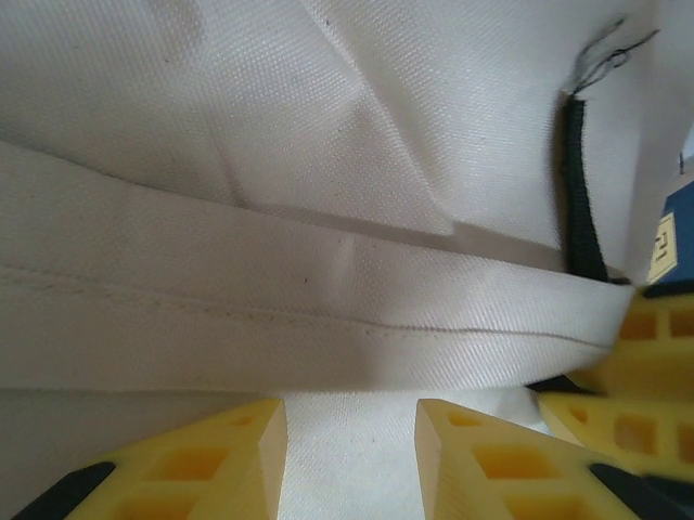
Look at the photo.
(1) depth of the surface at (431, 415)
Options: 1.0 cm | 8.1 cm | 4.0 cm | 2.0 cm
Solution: 8.1 cm
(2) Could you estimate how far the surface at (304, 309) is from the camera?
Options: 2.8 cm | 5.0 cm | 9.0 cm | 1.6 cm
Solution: 9.0 cm
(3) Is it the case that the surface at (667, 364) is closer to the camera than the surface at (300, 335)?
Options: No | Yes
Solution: No
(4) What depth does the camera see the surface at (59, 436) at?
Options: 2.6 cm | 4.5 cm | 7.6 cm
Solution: 7.6 cm
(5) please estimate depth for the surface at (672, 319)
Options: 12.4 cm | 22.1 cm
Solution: 12.4 cm
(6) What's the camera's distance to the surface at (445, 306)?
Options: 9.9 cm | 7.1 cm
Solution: 9.9 cm
